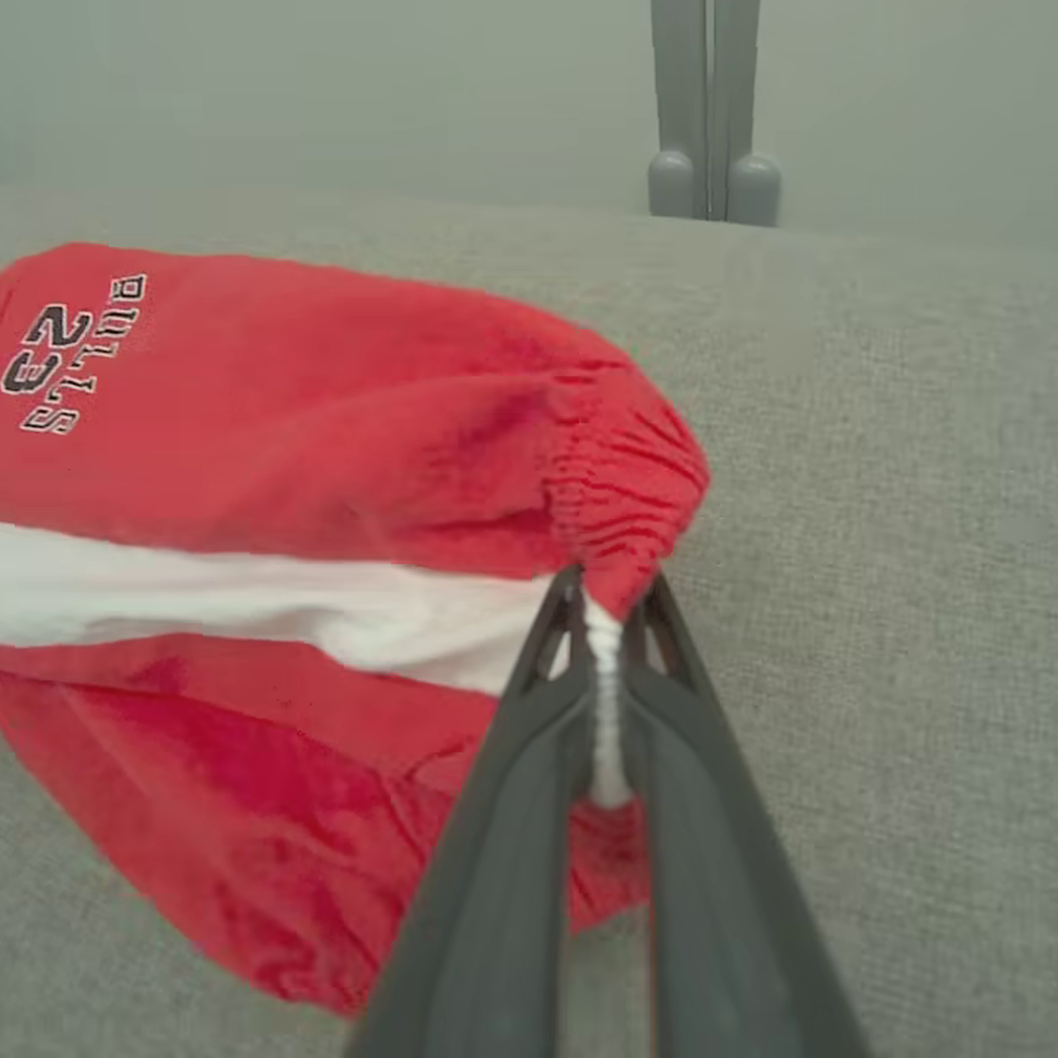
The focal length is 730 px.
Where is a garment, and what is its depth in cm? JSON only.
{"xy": [281, 465], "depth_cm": 15.5}
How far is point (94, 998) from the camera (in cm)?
17.4
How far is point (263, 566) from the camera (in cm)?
15.7
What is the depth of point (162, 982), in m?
0.173
